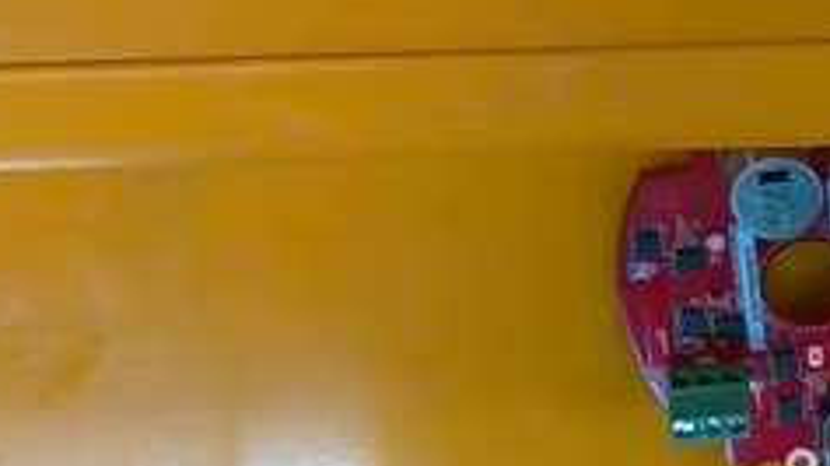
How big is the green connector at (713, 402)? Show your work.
Physical size ≈ 1.5 cm
Endpoints: (670, 402), (747, 402)
Size in pixels = 747 - 670 = 77 px
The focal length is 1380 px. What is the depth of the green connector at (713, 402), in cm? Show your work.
Depth = focal length × physical size / size in pixels = 1380 × 1.5 / 77 = 26.9 cm
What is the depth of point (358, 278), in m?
0.264
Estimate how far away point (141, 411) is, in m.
0.270
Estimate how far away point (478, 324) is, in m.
0.270
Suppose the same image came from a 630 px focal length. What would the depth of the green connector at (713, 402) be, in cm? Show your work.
Depth = focal length × physical size / size in pixels = 630 × 1.5 / 77 = 12.3 cm
